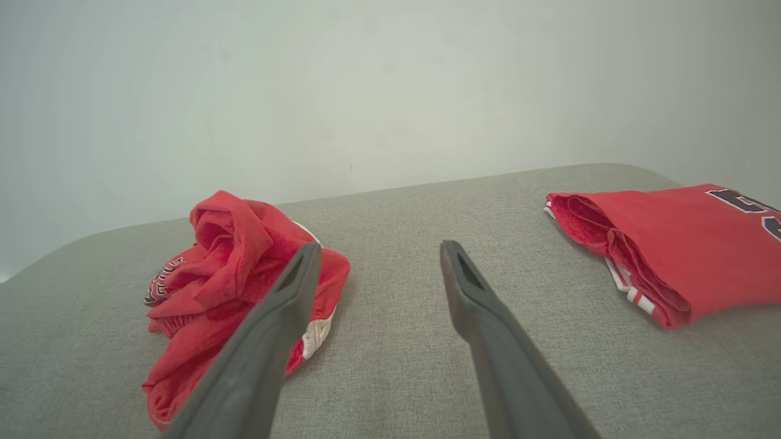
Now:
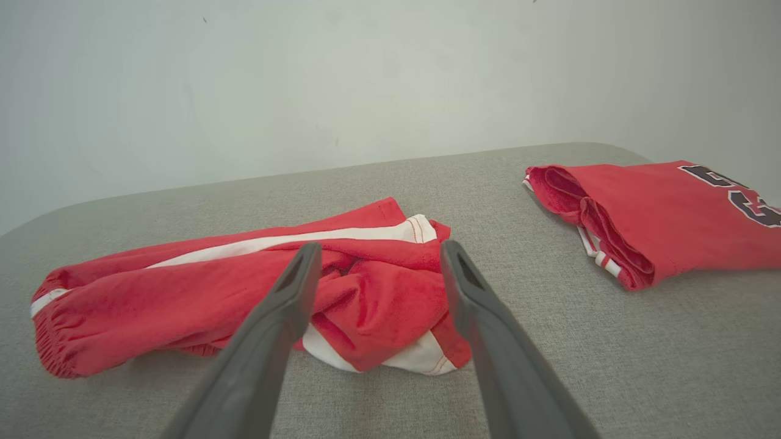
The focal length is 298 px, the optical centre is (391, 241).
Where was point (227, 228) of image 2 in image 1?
hidden
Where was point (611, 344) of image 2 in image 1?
[649, 389]
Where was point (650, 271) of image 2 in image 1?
[686, 308]
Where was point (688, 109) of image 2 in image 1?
[708, 125]
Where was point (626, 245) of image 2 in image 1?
[658, 280]
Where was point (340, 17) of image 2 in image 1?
[356, 50]
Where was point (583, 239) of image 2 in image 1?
[612, 272]
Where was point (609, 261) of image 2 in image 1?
[641, 297]
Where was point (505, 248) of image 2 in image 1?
[530, 281]
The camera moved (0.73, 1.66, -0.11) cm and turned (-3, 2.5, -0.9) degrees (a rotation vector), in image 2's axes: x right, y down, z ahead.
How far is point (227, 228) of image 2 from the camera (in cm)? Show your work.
Same point in image 1: hidden, so can't triangulate
Depth: about 33.0 cm
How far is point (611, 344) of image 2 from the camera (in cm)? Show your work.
Same point in image 1: (649, 389)
Lens distortion: too large to triangulate
Depth: about 18.4 cm
